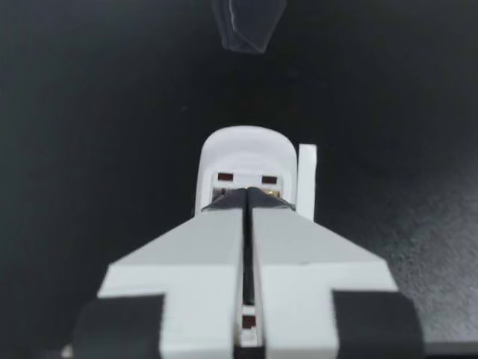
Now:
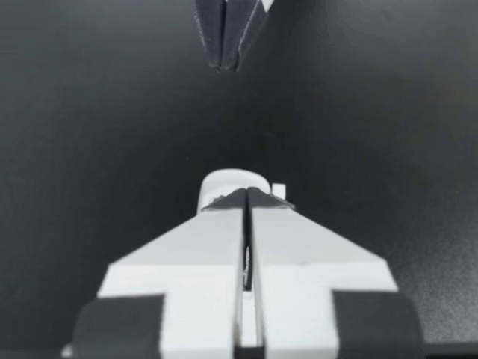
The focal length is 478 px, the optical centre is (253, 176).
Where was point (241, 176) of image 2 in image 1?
[256, 137]
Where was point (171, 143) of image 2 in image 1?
[160, 92]
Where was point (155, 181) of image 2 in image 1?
[141, 145]
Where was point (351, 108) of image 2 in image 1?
[404, 34]
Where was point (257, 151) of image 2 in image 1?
[276, 99]
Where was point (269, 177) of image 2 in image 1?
[294, 136]
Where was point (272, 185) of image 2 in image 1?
[298, 146]
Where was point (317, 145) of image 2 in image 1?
[358, 89]
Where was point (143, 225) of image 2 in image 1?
[126, 207]
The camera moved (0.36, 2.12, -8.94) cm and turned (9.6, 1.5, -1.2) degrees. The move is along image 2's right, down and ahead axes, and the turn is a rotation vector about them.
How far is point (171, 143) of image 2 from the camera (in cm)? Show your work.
Match in image 1: (160, 92)
Lens distortion: small
Corrected for the turn = (160, 92) rotated by (-9.6, -1.5, 1.2) degrees = (149, 171)
Parallax in y = 171 − 143 = 28 px
Pixels from centre = 171 − 176 = -5 px
Depth = (focal length × move down − pixels from centre × move ahead) ÷ parallax = (478 × 2.12 − (-5) × (-8.94)) ÷ 28 = (1013.36 − 44.7) ÷ 28 = 968.66 ÷ 28 = 34.6 cm
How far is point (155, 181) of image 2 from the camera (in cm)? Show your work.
Match in image 1: (141, 145)
Lens distortion: small
Corrected for the turn = (141, 145) rotated by (-9.6, -1.5, 1.2) degrees = (127, 223)
Parallax in y = 223 − 181 = 42 px
Pixels from centre = 223 − 176 = 47 px
Depth = (focal length × move down − pixels from centre × move ahead) ÷ parallax = (478 × 2.12 − 47 × (-8.94)) ÷ 42 = (1013.36 − (-420.18)) ÷ 42 = 1433.54 ÷ 42 = 34.1 cm
